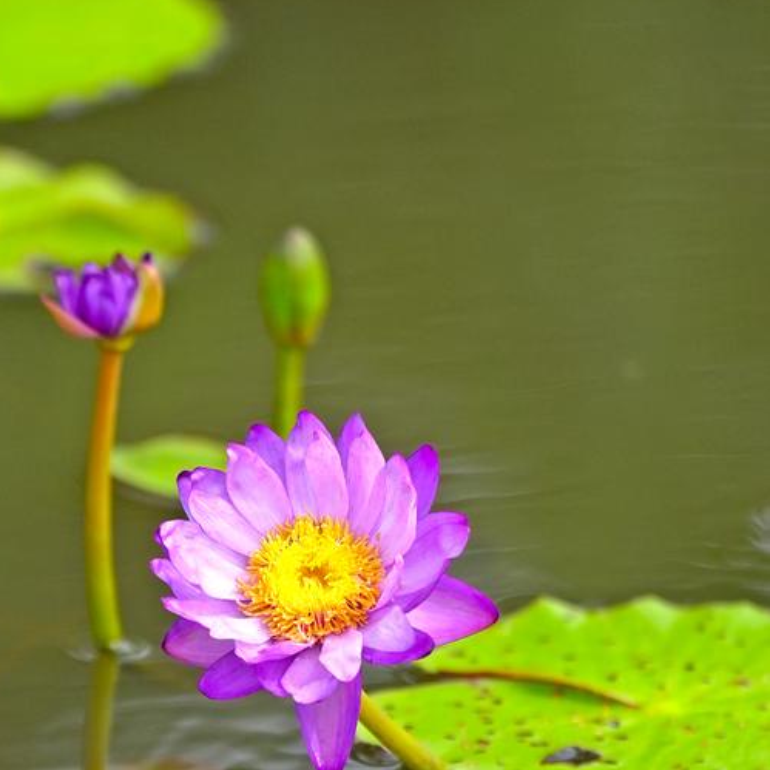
From the image, the width of the green flower bud @ (295, 290) is estimated at 3.1 cm.
Of the green flower bud @ (295, 290) and the yellow stamen @ (314, 579), the one with the larger depth is the green flower bud.
The object referred to as the green flower bud @ (295, 290) is roughly 5.1 cm long.
From the viewpoint of this photo, the purple water lily @ (315, 574) is 105.6 cm away.
The real-world distance between the purple water lily @ (315, 574) and the green flower bud @ (295, 290) is approximately 30.9 cm.
The purple water lily @ (315, 574) has a width of 11.2 cm.
